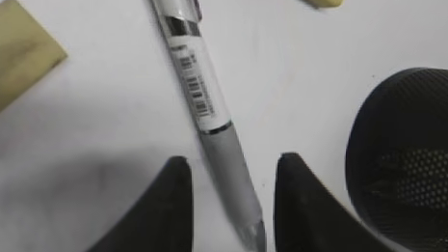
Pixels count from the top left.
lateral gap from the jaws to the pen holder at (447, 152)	0.07 metres right
